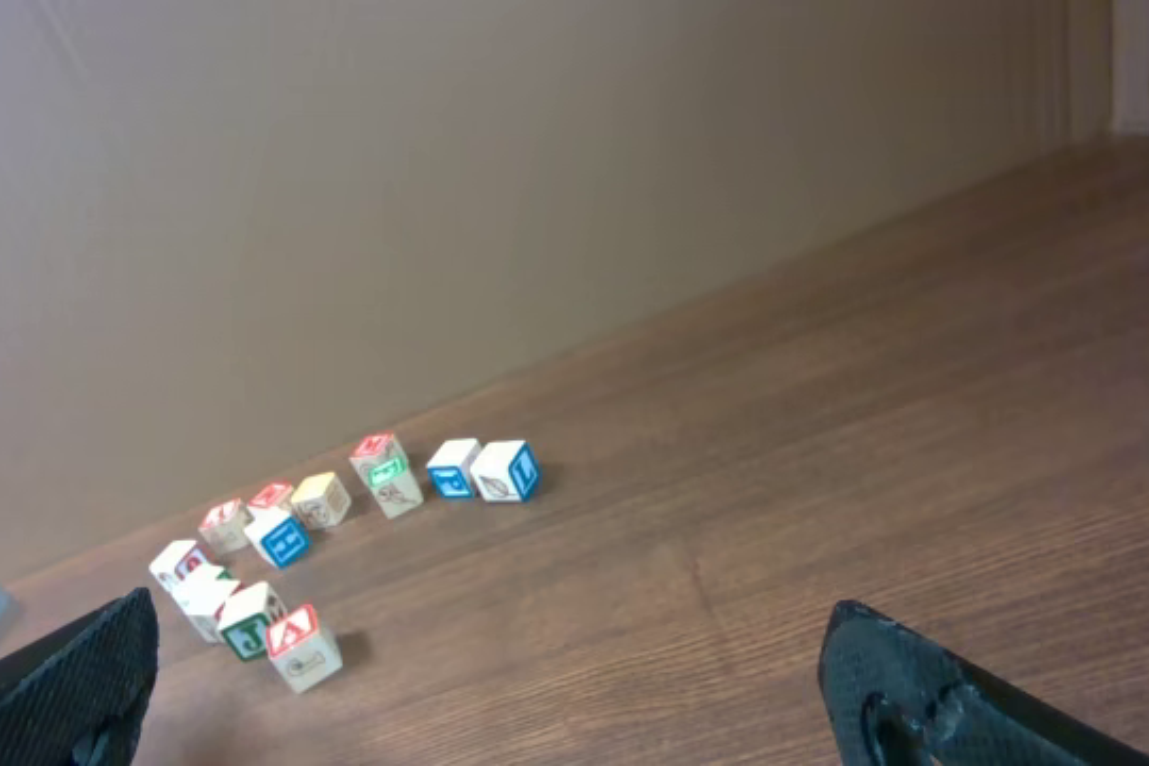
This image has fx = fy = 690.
| the cube @ [507, 475] aperture needed (mm) | 45 |
